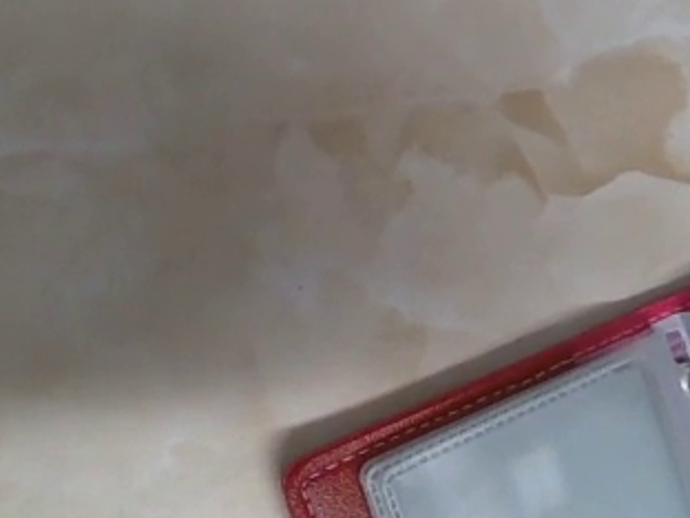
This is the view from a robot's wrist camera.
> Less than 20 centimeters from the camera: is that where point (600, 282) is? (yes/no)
yes
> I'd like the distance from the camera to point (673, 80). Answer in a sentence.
The z-distance from the camera to point (673, 80) is 17.0 centimeters.
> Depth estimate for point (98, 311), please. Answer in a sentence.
The distance between the lens and point (98, 311) is 14.0 centimeters.
